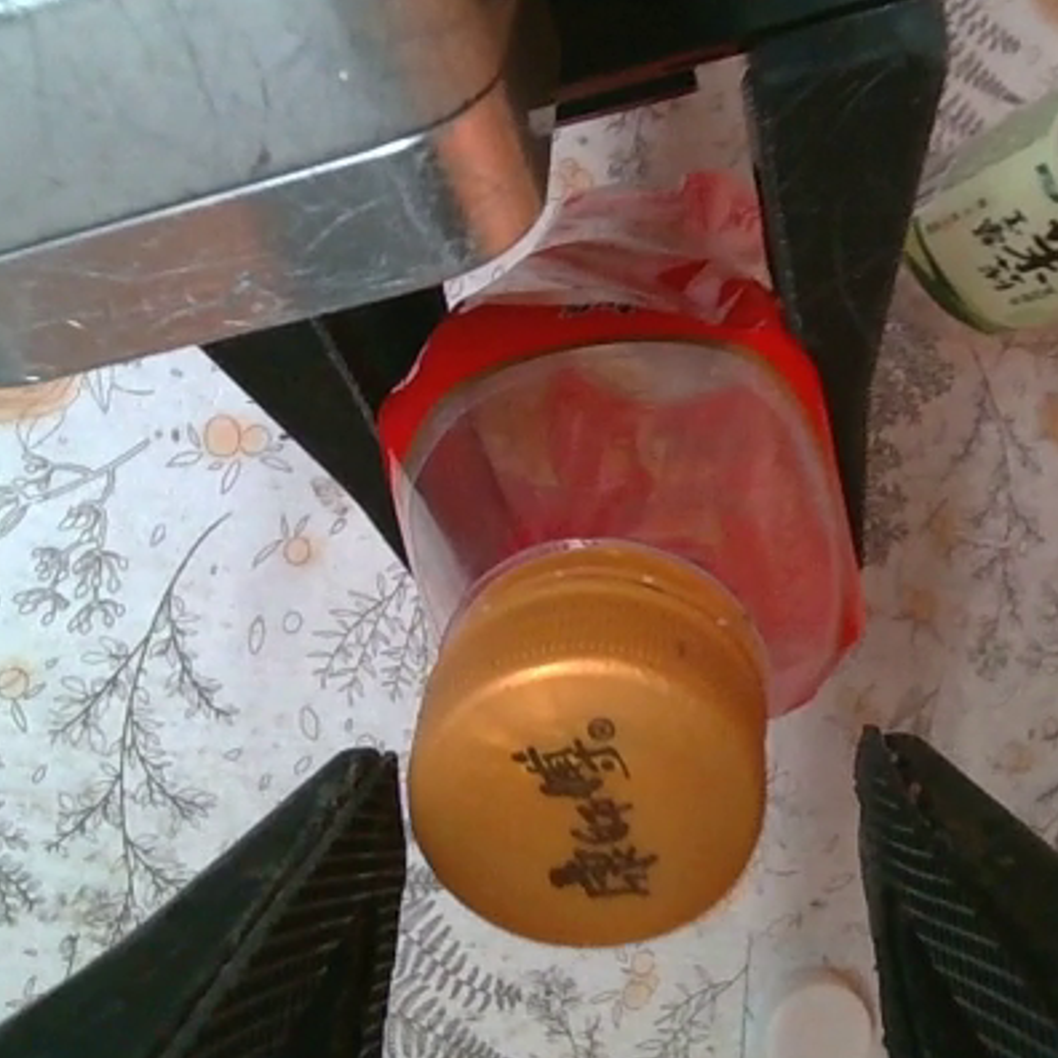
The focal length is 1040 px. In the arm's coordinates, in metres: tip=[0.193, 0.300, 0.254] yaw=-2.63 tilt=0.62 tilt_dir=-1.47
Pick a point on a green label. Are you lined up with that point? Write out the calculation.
Green label: at (1011, 244)
Where the gripper would land, going straight down: (629, 788)
Error right in the picture ≈ 0.164 m
Error up in the picture ≈ 0.105 m
Picture right, in the arm's axes = (cos(yaw), sin(yaw)) = (cos(-2.63), sin(-2.63)) = (-0.872, -0.490)
Picture up, in the arm's axes = (-sin(yaw), cos(yaw)) = (0.490, -0.872)
Move = error right × picture right + error up × picture up = 0.164 × (-0.872, -0.490) + 0.105 × (0.490, -0.872) = (-0.092, -0.172) m
Target = tip + move = (0.193, 0.300) + (-0.092, -0.172) = (0.101, 0.128) m
Distance to move = √((-0.092)² + (-0.172)²) = 0.195 m
Lined up (within 0.02 m)? 0.195 ≥ 0.02, so no
